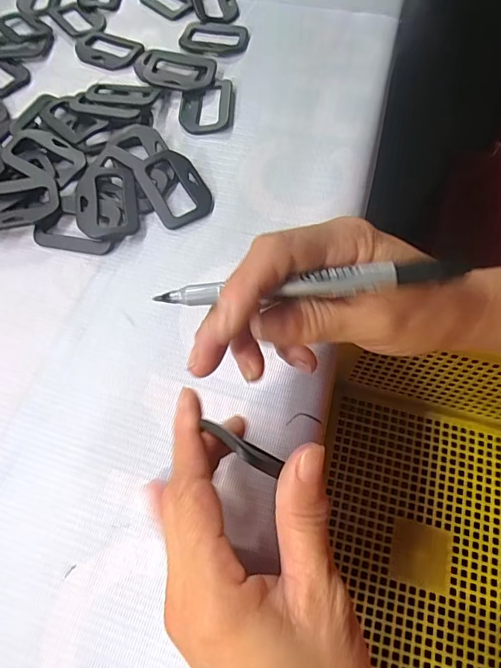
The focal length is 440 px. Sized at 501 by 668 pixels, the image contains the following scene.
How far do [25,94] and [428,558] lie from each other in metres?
0.52

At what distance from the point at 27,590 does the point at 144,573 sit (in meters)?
0.06

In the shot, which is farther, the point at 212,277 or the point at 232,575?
the point at 212,277

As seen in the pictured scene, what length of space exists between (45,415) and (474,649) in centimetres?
35.6

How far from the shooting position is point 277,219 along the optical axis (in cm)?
31.5

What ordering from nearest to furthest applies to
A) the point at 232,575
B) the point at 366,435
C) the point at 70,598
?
the point at 232,575 → the point at 70,598 → the point at 366,435

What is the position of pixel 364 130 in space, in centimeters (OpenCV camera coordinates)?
(8.8, -15.8, 34.3)

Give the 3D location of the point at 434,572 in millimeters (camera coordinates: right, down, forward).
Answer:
(147, 190, 365)

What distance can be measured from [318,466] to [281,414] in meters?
0.09

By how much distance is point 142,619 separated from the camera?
0.691 feet

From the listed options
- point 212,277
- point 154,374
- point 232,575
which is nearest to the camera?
point 232,575

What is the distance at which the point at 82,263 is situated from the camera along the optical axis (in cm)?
29.9

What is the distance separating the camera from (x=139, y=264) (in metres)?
0.30

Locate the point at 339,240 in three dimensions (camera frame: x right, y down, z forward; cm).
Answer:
(3.6, -3.8, 18.2)

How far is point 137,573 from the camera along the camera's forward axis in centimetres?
21.9

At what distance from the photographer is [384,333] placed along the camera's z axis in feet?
0.60

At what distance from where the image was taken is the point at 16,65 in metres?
0.39

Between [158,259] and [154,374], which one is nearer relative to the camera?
[154,374]

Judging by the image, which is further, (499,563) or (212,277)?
(499,563)

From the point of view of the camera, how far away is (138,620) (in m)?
0.21

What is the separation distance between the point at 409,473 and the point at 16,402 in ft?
1.05

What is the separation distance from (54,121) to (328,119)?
21.8 centimetres

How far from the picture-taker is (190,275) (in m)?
0.29
